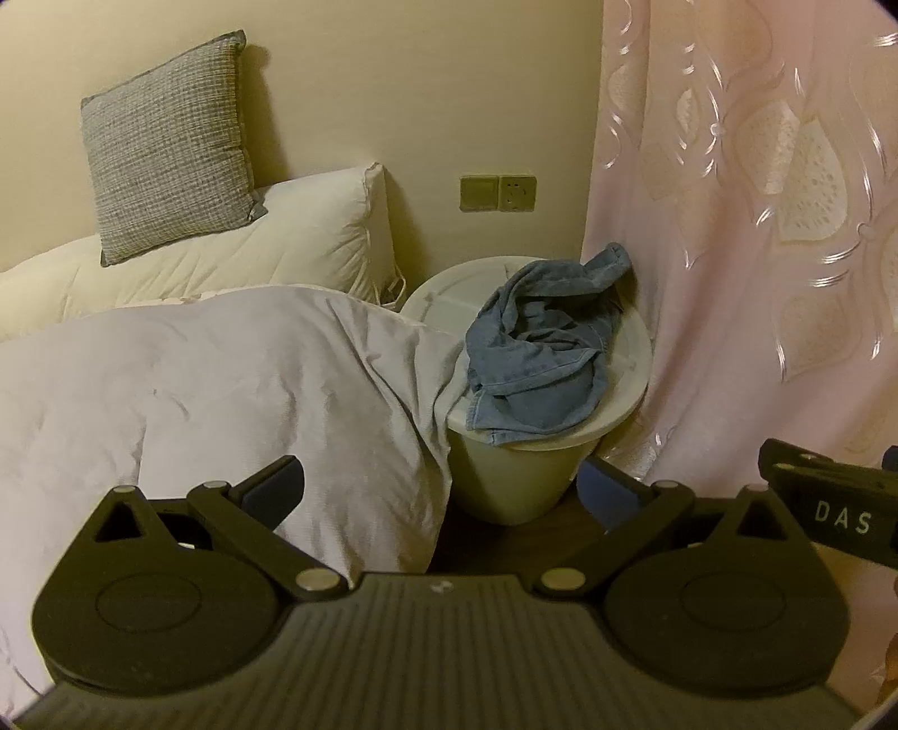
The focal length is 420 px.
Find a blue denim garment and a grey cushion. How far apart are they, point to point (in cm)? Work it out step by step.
Blue denim garment: pixel (537, 341), depth ≈ 64.9 cm
Grey cushion: pixel (163, 138), depth ≈ 55.8 cm
Gap across the image ≈ 76.1 cm
Depth gap = 64.9 - 55.8 = 9.1 cm
Straight-line distance = √(gap across the image² + depth gap²) = √(76.1² + 9.1²) = 76.6 cm
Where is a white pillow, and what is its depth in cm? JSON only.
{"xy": [322, 232], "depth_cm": 72.1}
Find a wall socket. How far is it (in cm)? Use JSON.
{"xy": [516, 188], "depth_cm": 88.4}
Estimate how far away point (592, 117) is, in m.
0.765
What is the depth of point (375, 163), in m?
0.787
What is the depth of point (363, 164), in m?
0.806
